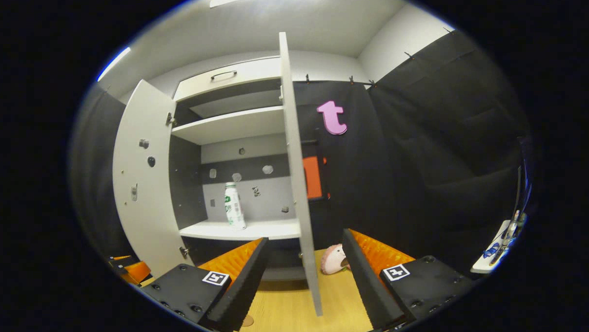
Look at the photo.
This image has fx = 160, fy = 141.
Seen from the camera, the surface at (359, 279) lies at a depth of 7.1 cm.
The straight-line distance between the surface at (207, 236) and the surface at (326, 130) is 98.4 cm.
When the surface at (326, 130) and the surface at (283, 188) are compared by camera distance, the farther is the surface at (326, 130).
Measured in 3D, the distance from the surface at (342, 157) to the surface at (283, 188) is 48.9 cm.
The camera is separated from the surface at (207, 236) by 43.5 cm.
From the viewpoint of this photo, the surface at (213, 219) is 70.7 cm away.
